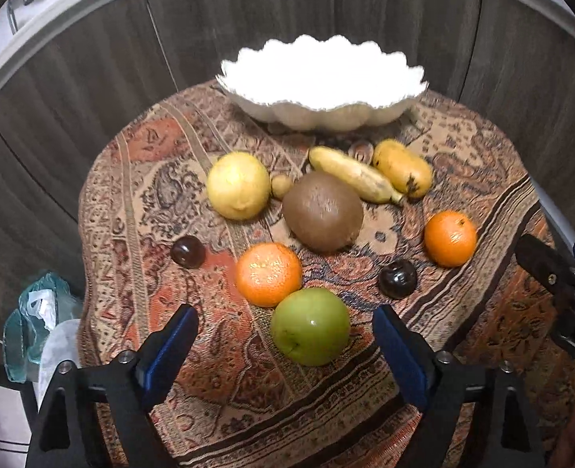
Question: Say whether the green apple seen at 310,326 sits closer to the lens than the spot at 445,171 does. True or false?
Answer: True

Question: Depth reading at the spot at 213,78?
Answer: About 45.8 cm

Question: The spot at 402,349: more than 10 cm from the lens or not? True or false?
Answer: False

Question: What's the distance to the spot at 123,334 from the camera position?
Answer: About 16.3 cm

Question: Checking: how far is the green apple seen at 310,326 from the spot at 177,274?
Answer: About 12.7 cm

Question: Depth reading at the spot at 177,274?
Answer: About 19.2 cm

